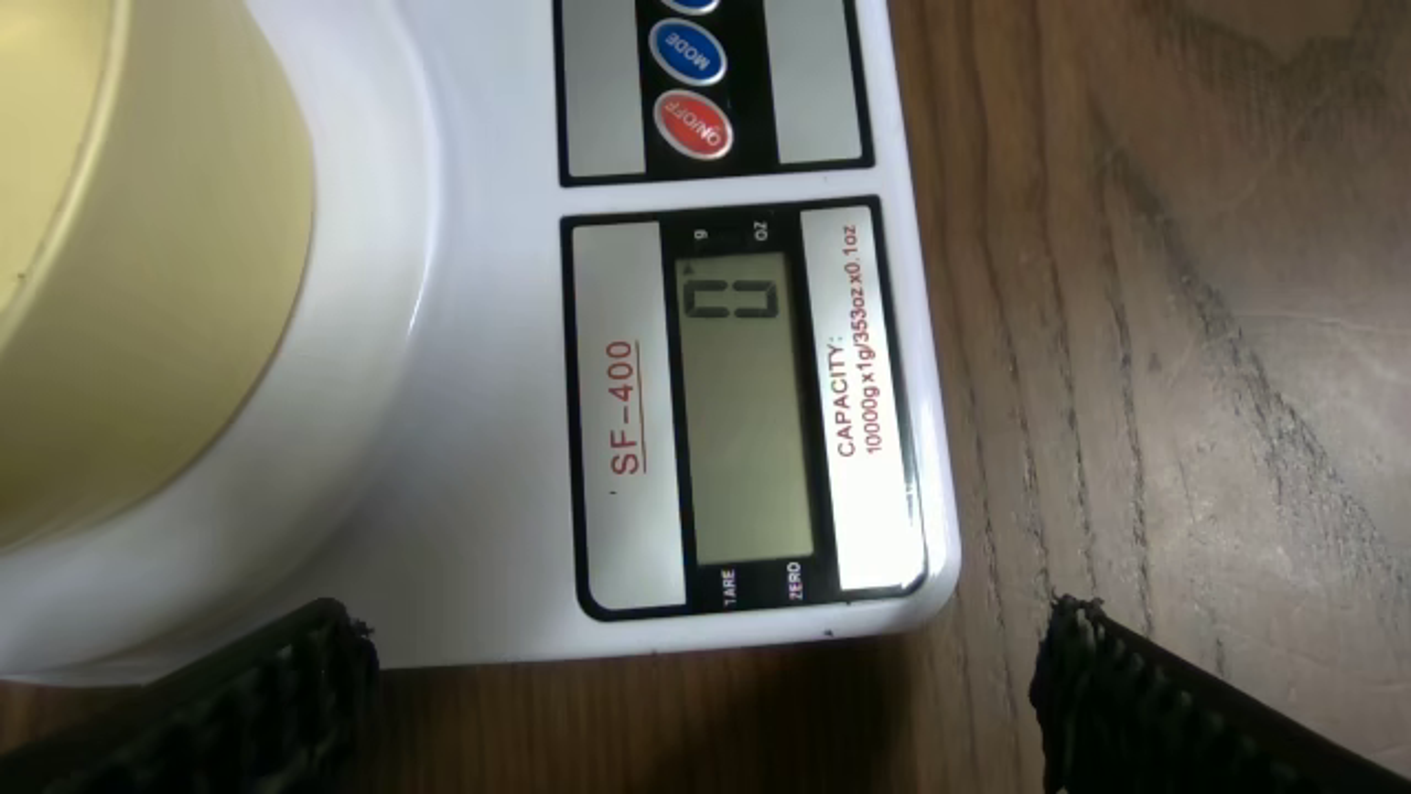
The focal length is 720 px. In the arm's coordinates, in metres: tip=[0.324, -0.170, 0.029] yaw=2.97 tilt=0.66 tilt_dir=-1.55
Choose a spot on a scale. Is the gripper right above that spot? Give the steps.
Scale: pixel (596, 411)
Where the gripper would land: (720, 632)
Gap right in the image ≈ -0.021 m
Gap up in the image ≈ 0.036 m
Image right, in the arm's axes = (cos(yaw), sin(yaw)) = (cos(2.97), sin(2.97)) = (-0.985, 0.171)
Image up, in the arm's axes = (-sin(yaw), cos(yaw)) = (-0.171, -0.985)
Move = gap right · image right + gap up · image up = -0.021 · (-0.985, 0.171) + 0.036 · (-0.171, -0.985) = (0.015, -0.039) m
New position = tip + move = (0.324, -0.170) + (0.015, -0.039) = (0.339, -0.209) m
Distance to move = √(0.015² + (-0.039)²) = 0.042 m
Lined up (within 0.02 m)? 0.042 ≥ 0.02, so no
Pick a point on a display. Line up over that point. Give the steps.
Display: pixel (733, 287)
Where the gripper would land: (720, 632)
Gap right in the image ≈ 0.001 m
Gap up in the image ≈ 0.057 m
Image right, in the arm's axes = (cos(yaw), sin(yaw)) = (cos(2.97), sin(2.97)) = (-0.985, 0.171)
Image up, in the arm's axes = (-sin(yaw), cos(yaw)) = (-0.171, -0.985)
Move = gap right · image right + gap up · image up = 0.001 · (-0.985, 0.171) + 0.057 · (-0.171, -0.985) = (-0.011, -0.056) m
New position = tip + move = (0.324, -0.170) + (-0.011, -0.056) = (0.313, -0.226) m
Distance to move = √((-0.011)² + (-0.056)²) = 0.057 m
Lined up before the move (within 0.02 m)? 0.057 ≥ 0.02, so no
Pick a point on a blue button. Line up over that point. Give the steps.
Blue button: pixel (688, 51)
Where the gripper would land: (720, 632)
Gap right in the image ≈ -0.007 m
Gap up in the image ≈ 0.104 m
Image right, in the arm's axes = (cos(yaw), sin(yaw)) = (cos(2.97), sin(2.97)) = (-0.985, 0.171)
Image up, in the arm's axes = (-sin(yaw), cos(yaw)) = (-0.171, -0.985)
Move = gap right · image right + gap up · image up = -0.007 · (-0.985, 0.171) + 0.104 · (-0.171, -0.985) = (-0.011, -0.104) m
New position = tip + move = (0.324, -0.170) + (-0.011, -0.104) = (0.313, -0.274) m
Distance to move = √((-0.011)² + (-0.104)²) = 0.105 m
Lined up before the move (within 0.02 m)? 0.105 ≥ 0.02, so no
